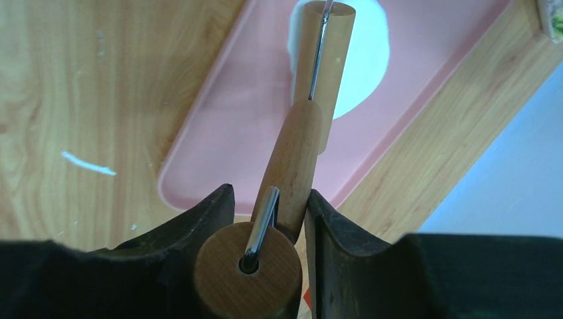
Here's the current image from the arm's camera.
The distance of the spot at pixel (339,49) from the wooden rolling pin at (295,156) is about 0.083m.
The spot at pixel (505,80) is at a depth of 0.374m.
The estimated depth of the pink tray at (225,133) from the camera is 0.212m.
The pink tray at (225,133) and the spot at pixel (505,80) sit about 0.387m from each other.
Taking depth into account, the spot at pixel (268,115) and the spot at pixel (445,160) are 0.358m apart.
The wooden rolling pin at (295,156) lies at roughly 0.139m from the camera.
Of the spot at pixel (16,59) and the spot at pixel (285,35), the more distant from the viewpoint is the spot at pixel (285,35).
